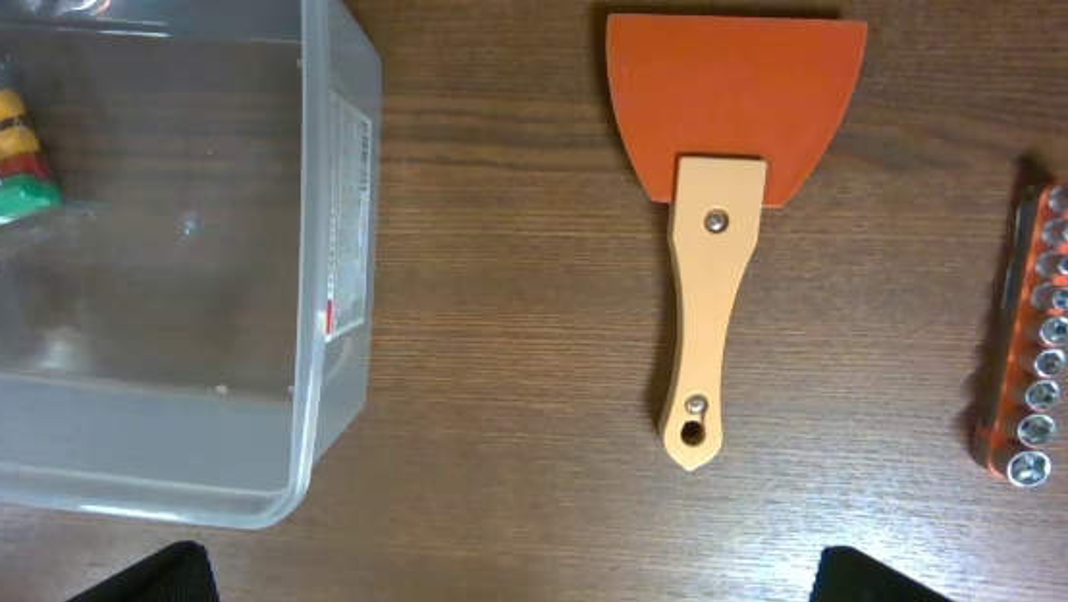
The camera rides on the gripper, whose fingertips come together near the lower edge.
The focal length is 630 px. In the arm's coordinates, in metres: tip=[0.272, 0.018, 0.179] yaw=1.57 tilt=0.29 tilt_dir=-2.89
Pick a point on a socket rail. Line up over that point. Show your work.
Socket rail: pixel (1038, 330)
Spot straight below the gripper: (541, 362)
Offset right in the image ≈ 0.198 m
Offset up in the image ≈ 0.020 m
Image right, in the arm's axes = (cos(yaw), sin(yaw)) = (cos(1.57), sin(1.57)) = (0.001, 1.000)
Image up, in the arm's axes = (-sin(yaw), cos(yaw)) = (-1.000, 0.001)
Move = offset right * image right + offset up * image up = 0.198 * (0.001, 1.000) + 0.020 * (-1.000, 0.001) = (-0.020, 0.198) m
Goal = tip + move = (0.272, 0.018) + (-0.020, 0.198) = (0.252, 0.216) m
Length of the move = sqrt((-0.020)^2 + 0.198^2) = 0.199 m
Lined up before moving (within 0.02 m)? 0.199 >= 0.02, so no
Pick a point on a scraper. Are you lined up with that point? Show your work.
Scraper: pixel (721, 213)
Spot straight below the gripper: (541, 362)
Offset right in the image ≈ 0.073 m
Offset up in the image ≈ 0.066 m
Image right, in the arm's axes = (cos(yaw), sin(yaw)) = (cos(1.57), sin(1.57)) = (0.001, 1.000)
Image up, in the arm's axes = (-sin(yaw), cos(yaw)) = (-1.000, 0.001)
Move = offset right * image right + offset up * image up = 0.073 * (0.001, 1.000) + 0.066 * (-1.000, 0.001) = (-0.066, 0.073) m
Goal = tip + move = (0.272, 0.018) + (-0.066, 0.073) = (0.206, 0.091) m
Length of the move = sqrt((-0.066)^2 + 0.073^2) = 0.098 m
Lined up (within 0.02 m)? 0.098 >= 0.02, so no
